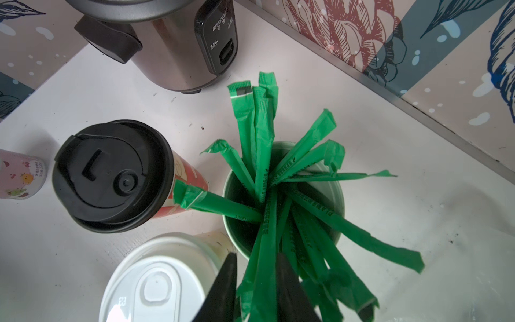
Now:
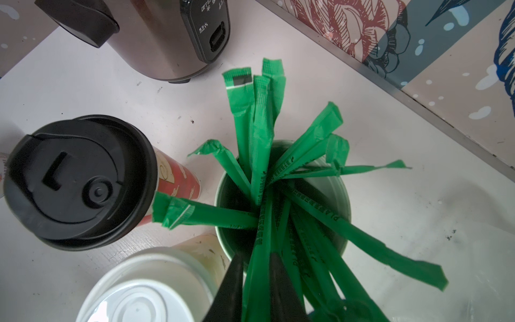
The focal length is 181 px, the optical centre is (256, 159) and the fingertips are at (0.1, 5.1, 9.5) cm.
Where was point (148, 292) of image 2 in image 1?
[166, 267]
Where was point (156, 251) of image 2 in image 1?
[172, 235]
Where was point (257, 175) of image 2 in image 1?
[260, 172]
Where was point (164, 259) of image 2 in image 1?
[179, 242]
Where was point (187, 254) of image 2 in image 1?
[198, 240]
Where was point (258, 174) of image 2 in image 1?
[261, 171]
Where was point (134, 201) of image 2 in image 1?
[154, 192]
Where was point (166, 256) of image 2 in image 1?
[181, 239]
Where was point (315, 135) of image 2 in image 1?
[314, 137]
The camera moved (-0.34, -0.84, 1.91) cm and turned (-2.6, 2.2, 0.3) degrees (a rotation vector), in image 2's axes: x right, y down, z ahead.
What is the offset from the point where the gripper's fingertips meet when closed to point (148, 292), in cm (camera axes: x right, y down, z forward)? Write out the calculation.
Match in image 1: (166, 267)
Lens distortion: small
Without the rotation = (166, 267) rotated by (2.6, -2.2, -0.3) degrees = (160, 259)
Parallax in y = 259 − 292 = -33 px
Pixels from centre = 259 − 159 = 100 px
Depth = (focal length × move down − pixels from centre × move ahead) ÷ parallax = (181 × (-0.84) − 100 × 1.91) ÷ (-33) = (-152.04 − 191) ÷ (-33) = -343.04 ÷ (-33) = 10.4 cm
Right of the camera ≈ -6.2 cm
Down from the camera ≈ 7.2 cm
From the fingertips = (right, down, depth) − fingertips = (-6.2, 7.2, 10.4) − (0.1, 5.1, 9.5) = (-6.3, 2.1, 0.9) cm
Between the fingers? no
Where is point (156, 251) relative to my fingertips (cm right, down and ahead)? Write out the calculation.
Match in image 1: (172, 235)
Lens distortion: small
Without the rotation = (172, 235) rotated by (2.6, -2.2, -0.3) degrees = (165, 227)
Parallax in y = 227 − 251 = -24 px
Pixels from centre = 227 − 159 = 68 px
Depth = (focal length × move down − pixels from centre × move ahead) ÷ parallax = (181 × (-0.84) − 68 × 1.91) ÷ (-24) = (-152.04 − 129.88) ÷ (-24) = -281.92 ÷ (-24) = 11.7 cm
Right of the camera ≈ -6.4 cm
Down from the camera ≈ 5.6 cm
From the fingertips = (right, down, depth) − fingertips = (-6.4, 5.6, 11.7) − (0.1, 5.1, 9.5) = (-6.5, 0.5, 2.2) cm
Between the fingers? no
